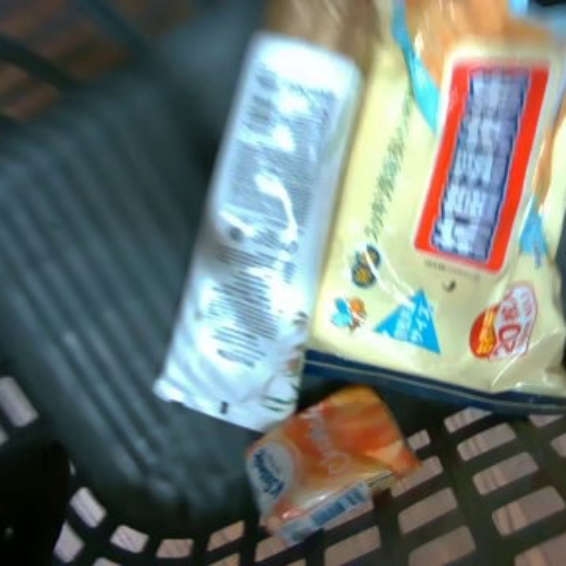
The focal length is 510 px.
### Where in the image do you see the basket, and how far from the camera (in m)? It may not be in the frame, in which case answer 'NOT_FOUND'.
[35, 290], 0.27 meters

